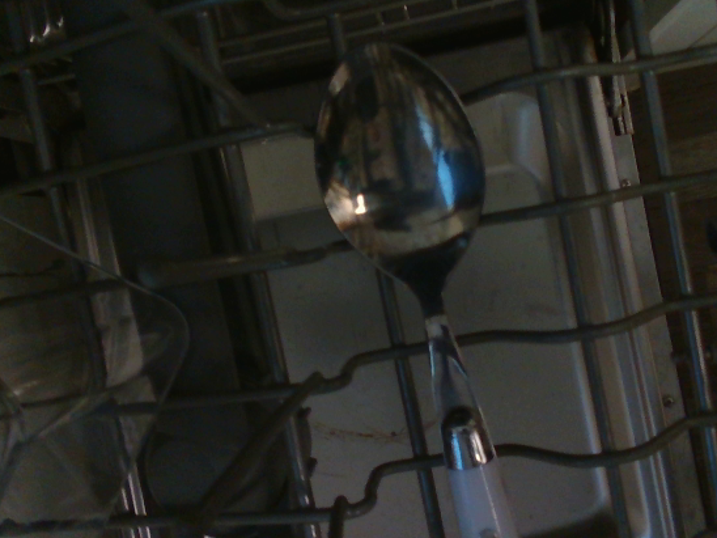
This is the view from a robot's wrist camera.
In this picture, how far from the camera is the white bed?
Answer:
No white bed in view
Let me know the depth of the spot at pixel (200, 228).
Answer:
20.8 cm
Where in the image do you see a white handle, and how far from the camera (in cm)?
Answer:
(483, 512), 21.1 cm
